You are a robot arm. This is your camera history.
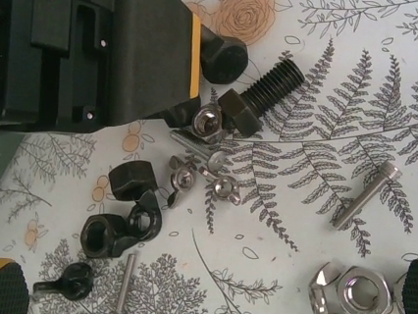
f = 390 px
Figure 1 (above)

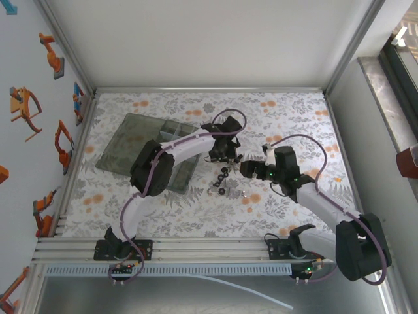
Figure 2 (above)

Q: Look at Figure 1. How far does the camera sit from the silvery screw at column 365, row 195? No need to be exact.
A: The silvery screw at column 365, row 195 is at a depth of 16 cm.
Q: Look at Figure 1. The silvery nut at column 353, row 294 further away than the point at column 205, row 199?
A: Nope.
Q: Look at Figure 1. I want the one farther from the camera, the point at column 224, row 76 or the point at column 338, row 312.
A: Between the point at column 224, row 76 and the point at column 338, row 312, the greater distance from the camera belongs to the point at column 224, row 76.
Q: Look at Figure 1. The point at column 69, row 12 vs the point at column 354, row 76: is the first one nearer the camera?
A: Yep.
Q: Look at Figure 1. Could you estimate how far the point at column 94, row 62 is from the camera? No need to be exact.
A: The image puts the point at column 94, row 62 at a depth of 13 cm.
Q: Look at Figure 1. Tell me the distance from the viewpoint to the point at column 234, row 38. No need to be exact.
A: The point at column 234, row 38 sits 20 cm from the camera.
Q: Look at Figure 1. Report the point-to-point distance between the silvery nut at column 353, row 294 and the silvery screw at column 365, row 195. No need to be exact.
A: The straight-line distance between the silvery nut at column 353, row 294 and the silvery screw at column 365, row 195 is 4 cm.
